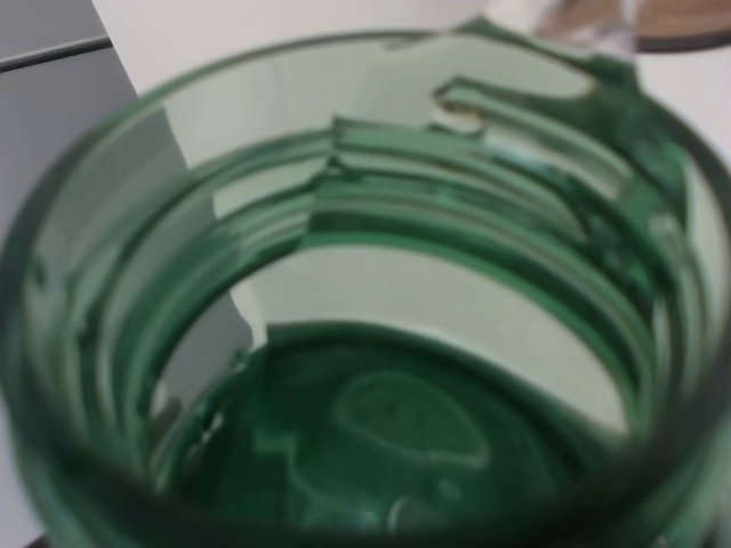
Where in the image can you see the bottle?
[344, 148]

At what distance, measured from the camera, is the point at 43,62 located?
450mm

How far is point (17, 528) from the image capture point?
40.3 cm

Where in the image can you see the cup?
[388, 411]

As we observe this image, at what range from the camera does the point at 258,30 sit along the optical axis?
0.925 feet

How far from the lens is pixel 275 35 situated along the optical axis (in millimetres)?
276

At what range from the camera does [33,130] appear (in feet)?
1.43
